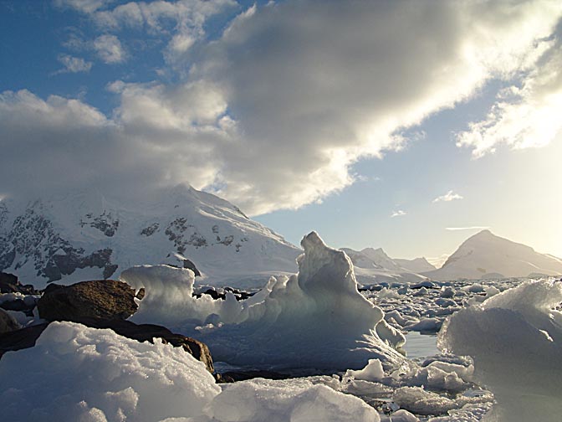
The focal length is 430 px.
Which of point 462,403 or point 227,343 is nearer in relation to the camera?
point 462,403

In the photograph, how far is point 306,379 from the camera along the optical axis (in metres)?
6.04

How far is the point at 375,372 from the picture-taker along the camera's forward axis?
6012 millimetres

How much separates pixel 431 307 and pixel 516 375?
16.2 meters

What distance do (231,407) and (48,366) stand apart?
3.63 feet

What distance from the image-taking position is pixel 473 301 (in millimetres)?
17203

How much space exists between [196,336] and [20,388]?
7360 millimetres

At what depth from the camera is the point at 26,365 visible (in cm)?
246

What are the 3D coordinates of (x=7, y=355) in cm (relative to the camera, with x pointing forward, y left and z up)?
(259, 163, -86)

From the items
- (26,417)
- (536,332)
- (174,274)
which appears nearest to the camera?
(26,417)

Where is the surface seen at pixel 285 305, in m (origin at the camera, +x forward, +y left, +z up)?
(9.76, -0.10, -2.12)

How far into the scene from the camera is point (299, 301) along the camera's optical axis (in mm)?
9609

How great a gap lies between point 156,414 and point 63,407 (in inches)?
17.0

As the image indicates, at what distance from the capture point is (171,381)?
7.45 ft

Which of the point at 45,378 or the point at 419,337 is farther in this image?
the point at 419,337

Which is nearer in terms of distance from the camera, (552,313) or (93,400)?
(93,400)

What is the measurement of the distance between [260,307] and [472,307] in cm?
646

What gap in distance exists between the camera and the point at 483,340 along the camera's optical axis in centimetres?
429

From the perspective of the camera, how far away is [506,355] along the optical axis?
4.19m

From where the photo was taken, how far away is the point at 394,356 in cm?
756

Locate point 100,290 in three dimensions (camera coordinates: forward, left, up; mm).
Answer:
(11266, 4686, -2055)

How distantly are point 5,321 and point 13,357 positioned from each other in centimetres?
729

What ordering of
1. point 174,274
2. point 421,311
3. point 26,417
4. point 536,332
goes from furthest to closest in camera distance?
1. point 421,311
2. point 174,274
3. point 536,332
4. point 26,417
